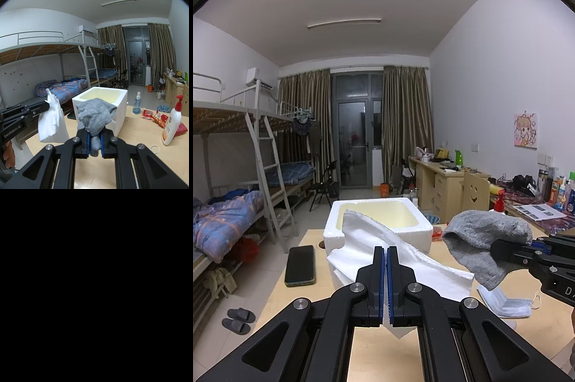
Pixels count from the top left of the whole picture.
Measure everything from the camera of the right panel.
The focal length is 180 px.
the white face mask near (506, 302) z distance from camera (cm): 22.9
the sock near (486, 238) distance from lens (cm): 14.5
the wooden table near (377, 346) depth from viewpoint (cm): 20.9
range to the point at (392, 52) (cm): 306.1
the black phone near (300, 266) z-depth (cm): 39.5
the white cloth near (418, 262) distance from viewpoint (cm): 12.6
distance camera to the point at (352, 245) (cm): 13.2
